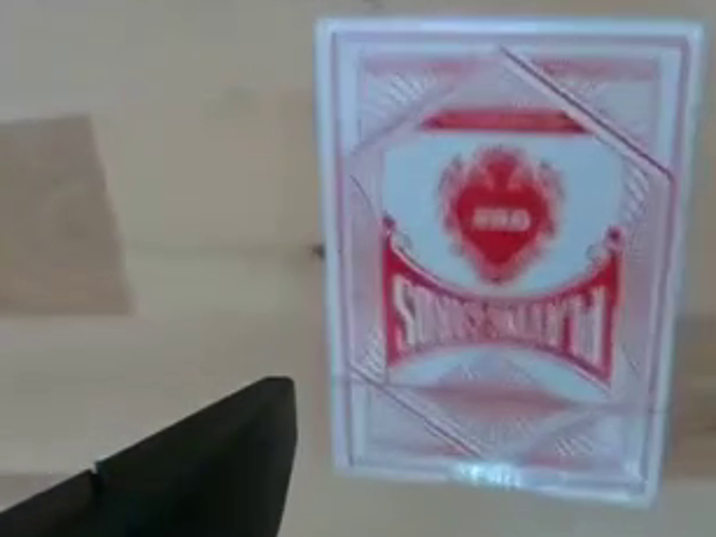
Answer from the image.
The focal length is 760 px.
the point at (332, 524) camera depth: 19 cm
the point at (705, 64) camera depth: 13 cm
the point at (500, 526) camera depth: 18 cm
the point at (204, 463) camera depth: 8 cm
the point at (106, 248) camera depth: 18 cm
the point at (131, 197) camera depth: 18 cm
